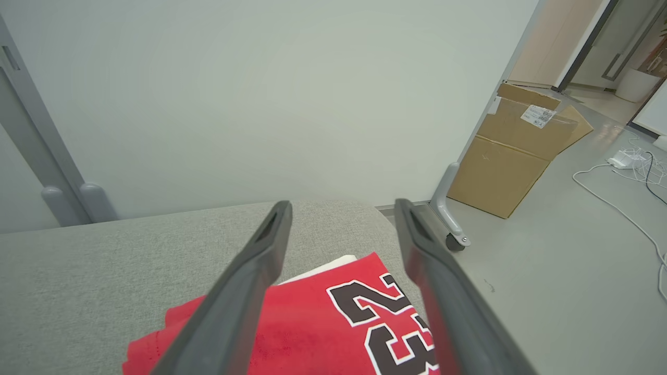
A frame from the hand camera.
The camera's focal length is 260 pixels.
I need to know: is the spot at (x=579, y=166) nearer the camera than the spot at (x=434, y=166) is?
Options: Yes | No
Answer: No
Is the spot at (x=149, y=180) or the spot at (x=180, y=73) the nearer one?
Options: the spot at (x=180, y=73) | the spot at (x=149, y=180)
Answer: the spot at (x=180, y=73)
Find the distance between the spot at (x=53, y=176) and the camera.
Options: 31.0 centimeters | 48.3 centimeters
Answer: 48.3 centimeters
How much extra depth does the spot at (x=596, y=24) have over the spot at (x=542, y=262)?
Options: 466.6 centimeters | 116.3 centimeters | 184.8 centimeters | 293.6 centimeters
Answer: 184.8 centimeters
